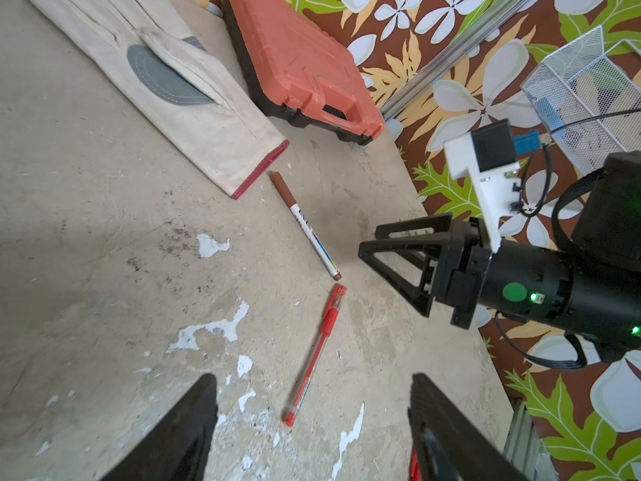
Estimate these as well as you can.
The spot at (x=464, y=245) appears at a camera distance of 21.5 cm.
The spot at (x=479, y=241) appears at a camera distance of 21.7 cm.
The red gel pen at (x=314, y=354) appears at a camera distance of 26.2 cm.
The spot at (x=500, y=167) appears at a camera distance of 20.2 cm.
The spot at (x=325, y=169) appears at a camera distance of 41.0 cm.
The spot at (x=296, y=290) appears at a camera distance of 28.1 cm.
